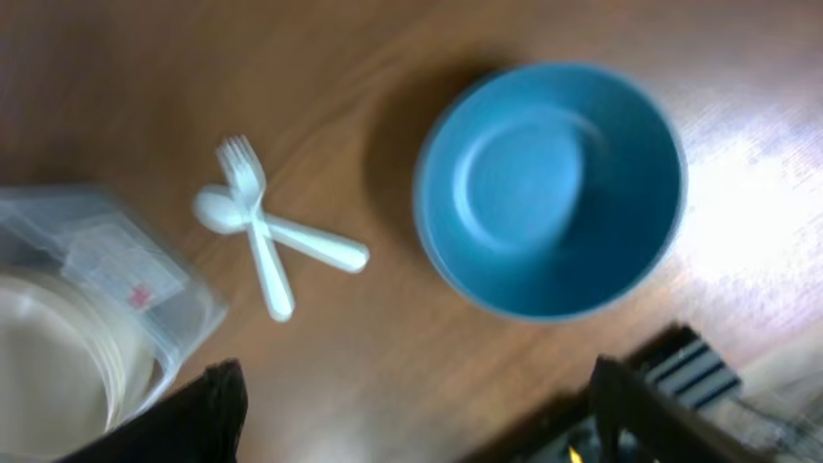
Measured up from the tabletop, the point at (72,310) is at 7 centimetres.
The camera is 34 centimetres above the tabletop.
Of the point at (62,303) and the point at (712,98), the point at (712,98) is lower.
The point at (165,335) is 9 centimetres above the tabletop.
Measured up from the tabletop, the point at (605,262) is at 3 centimetres.
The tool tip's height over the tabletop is 26 centimetres.
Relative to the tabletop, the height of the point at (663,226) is 5 centimetres.
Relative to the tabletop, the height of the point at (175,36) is 0 centimetres.
